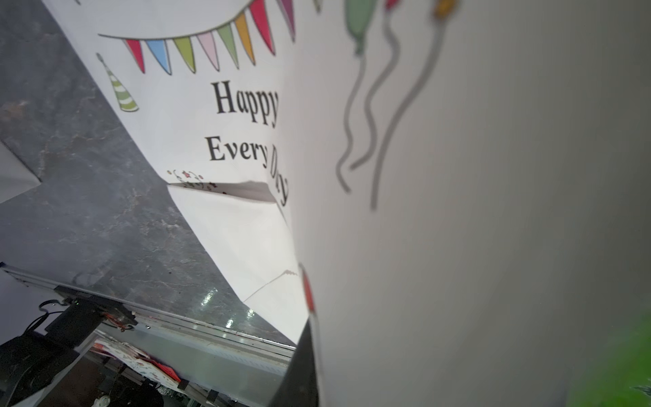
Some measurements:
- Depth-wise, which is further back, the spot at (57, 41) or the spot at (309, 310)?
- Of the spot at (57, 41) and the spot at (309, 310), the one sitting further away is the spot at (57, 41).
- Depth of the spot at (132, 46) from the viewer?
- The distance between the camera and the spot at (132, 46) comes out to 4.2 inches.
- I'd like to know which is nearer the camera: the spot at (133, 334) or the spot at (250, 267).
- Between the spot at (133, 334) and the spot at (250, 267), the lens is nearest to the spot at (250, 267).
